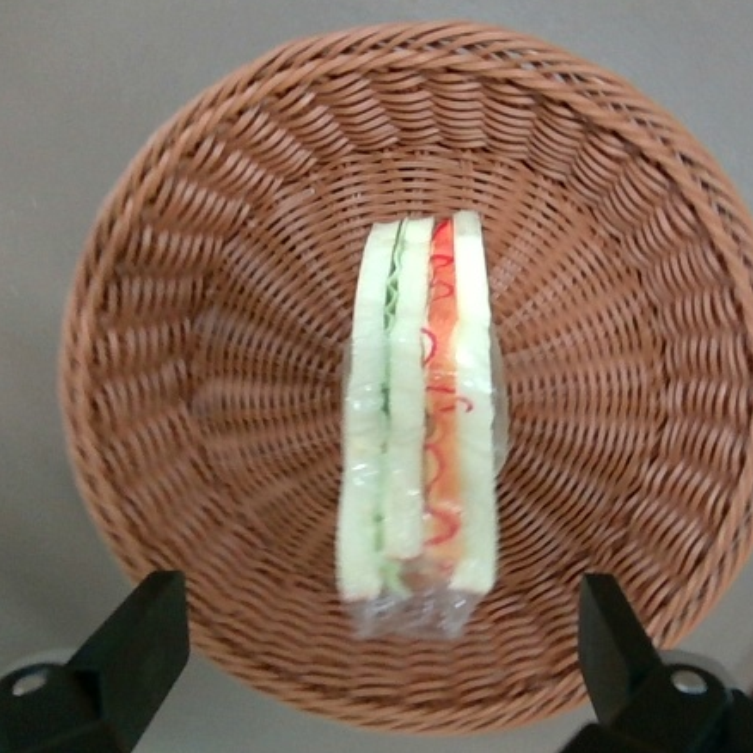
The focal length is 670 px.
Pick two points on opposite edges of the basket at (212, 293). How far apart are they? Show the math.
Real size ≈ 29.0 cm
Edges: (122, 567), (730, 184)
Apparent size = √((730 - 122)² + (567 - 184)²) = 719 px
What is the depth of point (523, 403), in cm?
30.4
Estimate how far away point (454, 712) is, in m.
0.293
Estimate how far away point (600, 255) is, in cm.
29.0
